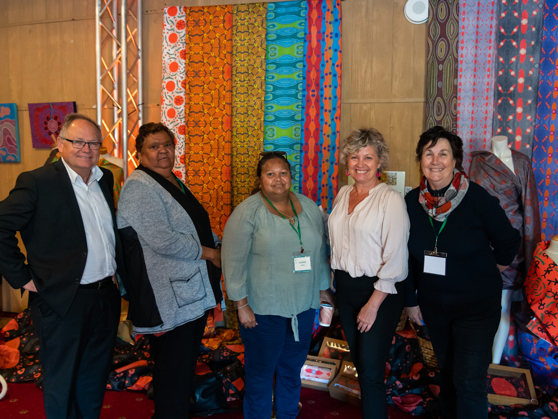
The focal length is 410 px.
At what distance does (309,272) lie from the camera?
2.29 metres

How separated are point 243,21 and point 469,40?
2.04 meters

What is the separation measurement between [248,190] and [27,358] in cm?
243

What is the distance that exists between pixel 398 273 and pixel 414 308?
0.42 metres

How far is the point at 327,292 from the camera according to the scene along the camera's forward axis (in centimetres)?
257

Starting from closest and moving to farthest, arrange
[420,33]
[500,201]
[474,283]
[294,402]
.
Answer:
1. [474,283]
2. [294,402]
3. [500,201]
4. [420,33]

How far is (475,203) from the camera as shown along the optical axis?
2104mm

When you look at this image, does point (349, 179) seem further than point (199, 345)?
Yes

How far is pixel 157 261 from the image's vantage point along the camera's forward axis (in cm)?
215

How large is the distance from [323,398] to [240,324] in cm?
115

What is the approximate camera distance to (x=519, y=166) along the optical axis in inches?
125

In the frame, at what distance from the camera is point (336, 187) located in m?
3.94

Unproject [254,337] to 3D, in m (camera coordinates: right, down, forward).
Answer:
(-0.14, 0.72, 2.32)

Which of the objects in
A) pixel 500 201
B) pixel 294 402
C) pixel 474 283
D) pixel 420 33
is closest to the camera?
pixel 474 283

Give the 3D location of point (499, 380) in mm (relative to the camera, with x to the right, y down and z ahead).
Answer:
(1584, 1229, 3027)

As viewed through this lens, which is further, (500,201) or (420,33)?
(420,33)

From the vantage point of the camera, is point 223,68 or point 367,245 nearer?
point 367,245

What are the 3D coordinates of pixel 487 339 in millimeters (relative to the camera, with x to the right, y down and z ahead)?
(1039, 649, 2094)

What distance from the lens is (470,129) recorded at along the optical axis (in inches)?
143

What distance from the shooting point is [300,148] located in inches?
155

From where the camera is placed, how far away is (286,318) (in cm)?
232

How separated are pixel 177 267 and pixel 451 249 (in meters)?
1.42

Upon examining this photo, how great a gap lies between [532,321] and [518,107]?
1.73m
